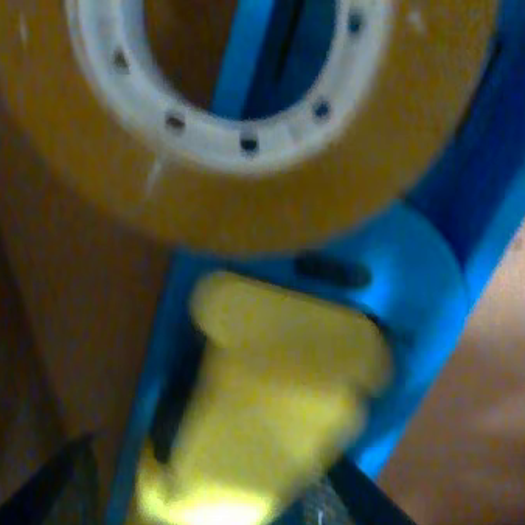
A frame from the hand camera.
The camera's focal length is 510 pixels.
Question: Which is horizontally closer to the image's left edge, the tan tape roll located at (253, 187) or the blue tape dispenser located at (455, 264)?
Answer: The tan tape roll

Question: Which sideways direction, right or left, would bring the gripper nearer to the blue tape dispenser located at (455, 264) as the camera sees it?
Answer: Right

